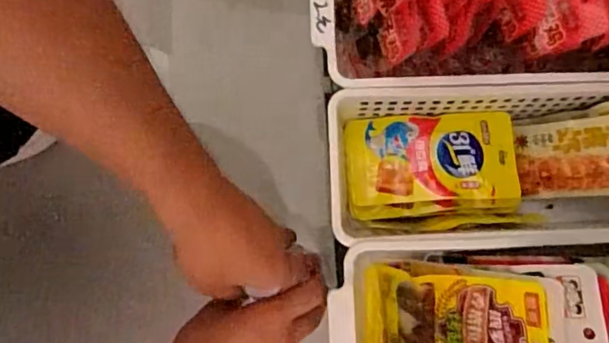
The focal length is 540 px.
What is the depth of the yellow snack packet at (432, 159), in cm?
47.5
